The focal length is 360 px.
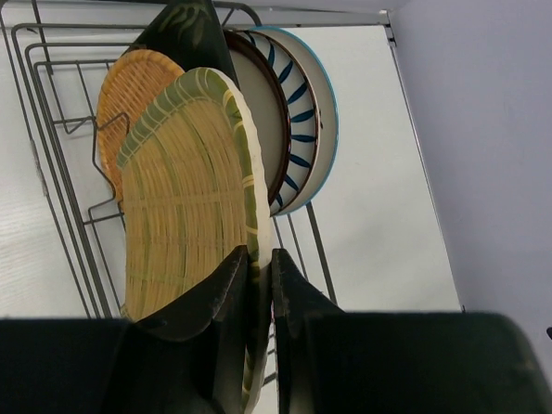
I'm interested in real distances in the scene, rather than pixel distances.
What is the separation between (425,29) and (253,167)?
2.425 feet

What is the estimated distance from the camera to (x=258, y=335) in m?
0.12

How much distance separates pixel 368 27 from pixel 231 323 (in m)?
0.73

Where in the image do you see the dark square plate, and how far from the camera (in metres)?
(190, 25), 0.303 metres

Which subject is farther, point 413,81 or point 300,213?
point 413,81

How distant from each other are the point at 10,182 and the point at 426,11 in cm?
75.4

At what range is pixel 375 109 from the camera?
2.206 ft

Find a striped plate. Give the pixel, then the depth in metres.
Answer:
(302, 122), 0.351 metres

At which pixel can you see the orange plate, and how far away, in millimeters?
(131, 93), 355 millimeters

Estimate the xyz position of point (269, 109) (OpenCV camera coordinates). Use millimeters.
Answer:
(-6, -87, 327)

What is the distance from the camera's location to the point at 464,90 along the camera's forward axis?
0.70 metres

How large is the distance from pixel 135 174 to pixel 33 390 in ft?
0.82

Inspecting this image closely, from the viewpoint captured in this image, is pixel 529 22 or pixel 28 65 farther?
pixel 529 22

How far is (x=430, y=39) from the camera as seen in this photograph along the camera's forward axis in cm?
72.1

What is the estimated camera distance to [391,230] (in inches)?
26.14

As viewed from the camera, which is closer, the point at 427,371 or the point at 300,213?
the point at 427,371

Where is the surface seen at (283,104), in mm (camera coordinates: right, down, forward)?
(6, -88, 314)

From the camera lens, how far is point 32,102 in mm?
375

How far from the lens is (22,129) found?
0.37 m

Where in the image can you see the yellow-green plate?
[188,192]

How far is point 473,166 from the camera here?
724 millimetres

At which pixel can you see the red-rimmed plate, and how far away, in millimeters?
(259, 104), 331 millimeters
